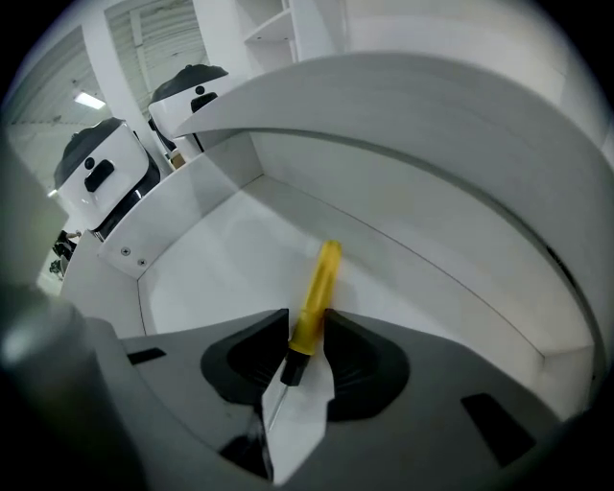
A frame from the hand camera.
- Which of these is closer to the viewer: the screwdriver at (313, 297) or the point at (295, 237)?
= screwdriver at (313, 297)
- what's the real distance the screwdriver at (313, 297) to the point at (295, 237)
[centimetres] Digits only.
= 5.8
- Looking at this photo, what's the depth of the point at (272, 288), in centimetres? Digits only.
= 11.3
